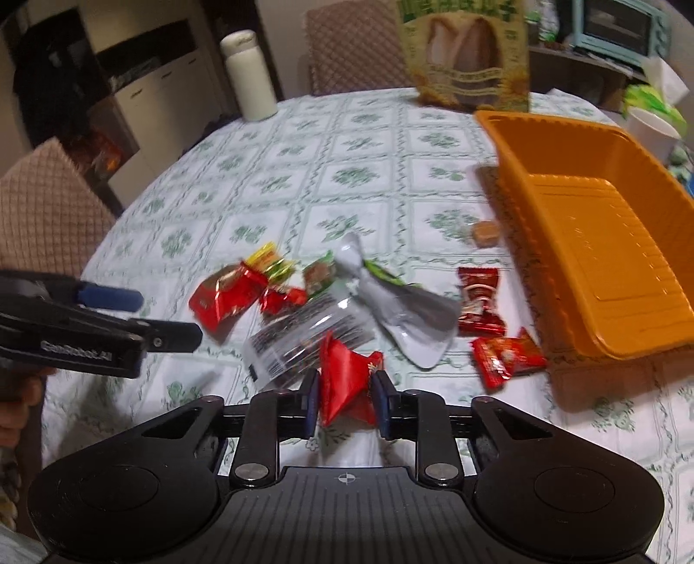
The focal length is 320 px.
- Going by depth from the camera, is the orange tray seen at x=607, y=243 the nearer one relative to the spot at pixel x=112, y=325?
- No.
- Please identify which of the spot at pixel x=532, y=236 and the spot at pixel x=411, y=350 is nearest the camera.
- The spot at pixel x=411, y=350.
- How far away does the spot at pixel x=107, y=322 sit from the point where this was shot?
- Approximately 0.114 meters.
- How far does the camera sit from the spot at pixel x=617, y=367?
- Approximately 0.163 meters.
- Next, the distance between the orange tray seen at x=607, y=243 and the spot at pixel x=411, y=350.
- Approximately 0.218 meters.
- Guess how far the spot at pixel x=104, y=221 is from the lens.
- Approximately 0.791 meters.
- what is distance between the spot at pixel x=617, y=367 and the spot at pixel x=107, y=322
- Approximately 0.300 meters.
